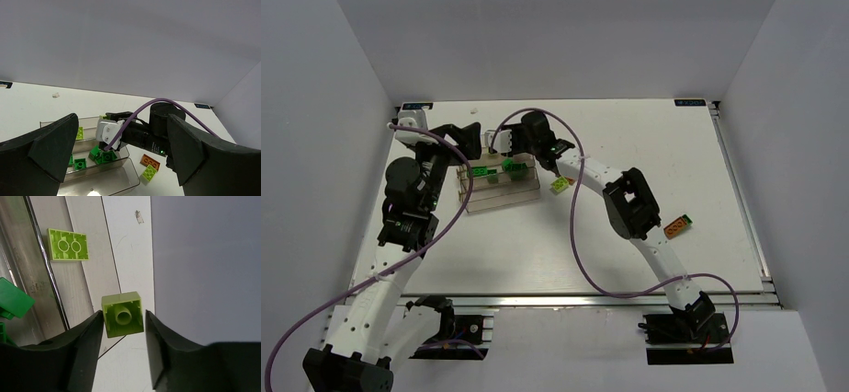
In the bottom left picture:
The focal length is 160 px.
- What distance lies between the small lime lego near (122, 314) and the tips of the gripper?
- 0.9 centimeters
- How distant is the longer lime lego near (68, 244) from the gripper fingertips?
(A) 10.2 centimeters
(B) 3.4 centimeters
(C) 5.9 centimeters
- (A)
